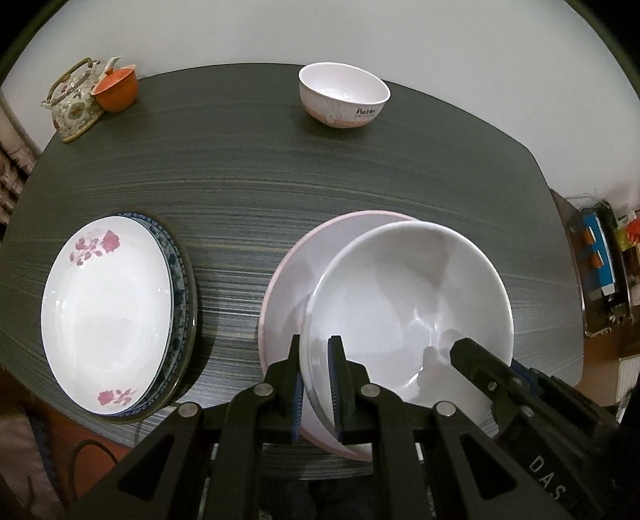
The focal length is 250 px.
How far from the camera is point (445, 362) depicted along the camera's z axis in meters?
0.138

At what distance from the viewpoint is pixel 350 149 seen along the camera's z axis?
0.266 m

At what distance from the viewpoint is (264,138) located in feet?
0.830

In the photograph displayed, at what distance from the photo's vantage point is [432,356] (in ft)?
0.476

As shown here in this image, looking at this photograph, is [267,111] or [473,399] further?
[267,111]

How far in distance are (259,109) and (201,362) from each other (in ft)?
1.009

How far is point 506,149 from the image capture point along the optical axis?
362 millimetres

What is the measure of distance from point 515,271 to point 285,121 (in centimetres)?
36.5

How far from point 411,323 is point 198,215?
0.206 metres

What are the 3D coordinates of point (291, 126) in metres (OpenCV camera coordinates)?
(-0.032, -0.185, 0.265)

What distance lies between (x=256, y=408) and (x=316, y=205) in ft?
0.656

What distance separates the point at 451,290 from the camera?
14.0cm

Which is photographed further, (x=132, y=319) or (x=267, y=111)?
(x=267, y=111)

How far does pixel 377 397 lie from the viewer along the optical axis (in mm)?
72

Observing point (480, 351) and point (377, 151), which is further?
point (377, 151)

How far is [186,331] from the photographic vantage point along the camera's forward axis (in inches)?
6.10

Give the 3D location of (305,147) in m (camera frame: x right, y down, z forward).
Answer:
(-0.014, -0.147, 0.256)
